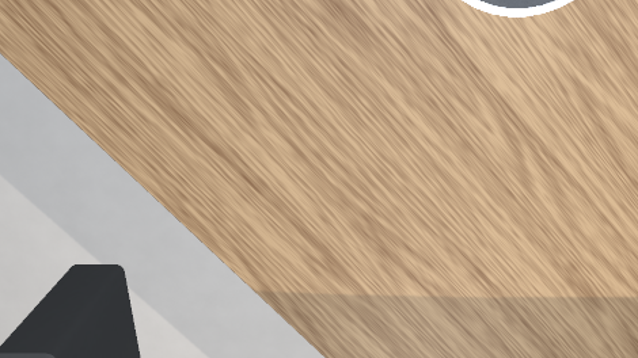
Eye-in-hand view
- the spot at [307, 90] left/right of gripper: Left.
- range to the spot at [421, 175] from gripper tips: 10.6 inches.
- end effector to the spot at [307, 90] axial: 10.0 inches.
